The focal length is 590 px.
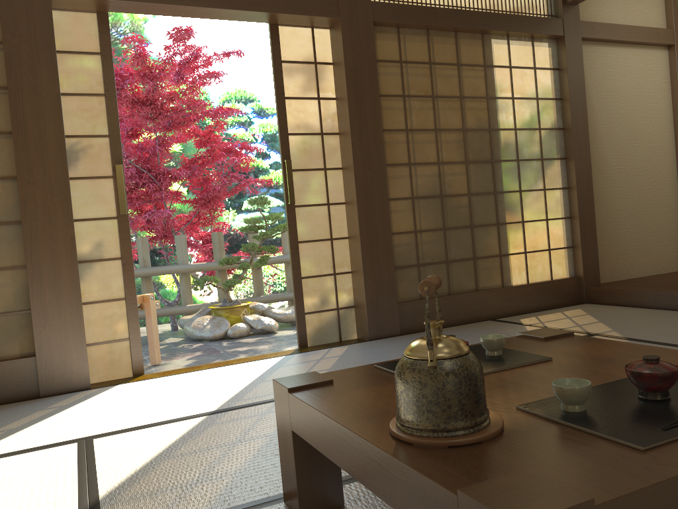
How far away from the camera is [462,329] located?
4.19 meters

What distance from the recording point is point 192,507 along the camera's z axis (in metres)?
1.67

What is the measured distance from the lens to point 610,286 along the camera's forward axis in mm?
4797

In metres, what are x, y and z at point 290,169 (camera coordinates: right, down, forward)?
(-0.33, -0.58, 4.01)

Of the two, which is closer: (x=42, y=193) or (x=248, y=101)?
(x=42, y=193)

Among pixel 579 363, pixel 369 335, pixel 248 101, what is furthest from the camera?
pixel 248 101

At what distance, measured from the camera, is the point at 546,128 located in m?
4.87

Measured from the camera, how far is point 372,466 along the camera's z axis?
110cm

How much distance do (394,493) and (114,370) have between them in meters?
2.96

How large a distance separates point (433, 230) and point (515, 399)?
3.18 m

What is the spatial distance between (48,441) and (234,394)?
84 cm

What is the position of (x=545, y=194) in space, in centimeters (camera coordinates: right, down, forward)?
(171, -50, 486)

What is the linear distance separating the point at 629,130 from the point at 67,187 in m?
4.63

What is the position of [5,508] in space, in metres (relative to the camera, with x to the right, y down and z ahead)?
(-1.01, 0.77, 1.78)

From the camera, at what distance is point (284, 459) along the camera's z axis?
161cm

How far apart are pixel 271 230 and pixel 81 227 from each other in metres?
2.48

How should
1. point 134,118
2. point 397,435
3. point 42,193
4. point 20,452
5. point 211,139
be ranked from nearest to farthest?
point 397,435
point 20,452
point 42,193
point 134,118
point 211,139

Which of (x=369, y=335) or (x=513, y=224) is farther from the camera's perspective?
(x=513, y=224)

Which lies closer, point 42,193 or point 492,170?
point 42,193

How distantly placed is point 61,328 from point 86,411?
66cm

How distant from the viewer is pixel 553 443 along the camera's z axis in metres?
1.01

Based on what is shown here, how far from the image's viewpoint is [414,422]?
1.08 meters

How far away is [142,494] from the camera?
1.79 meters
